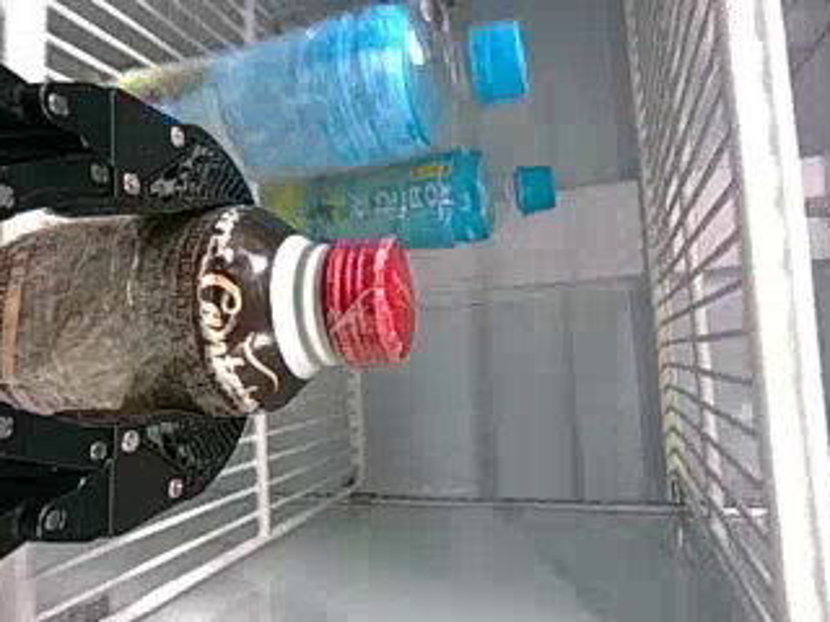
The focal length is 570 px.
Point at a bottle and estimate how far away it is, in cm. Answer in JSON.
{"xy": [177, 312], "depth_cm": 13.6}
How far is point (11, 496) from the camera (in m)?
0.105
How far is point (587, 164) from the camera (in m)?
0.521
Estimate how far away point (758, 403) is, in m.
0.154
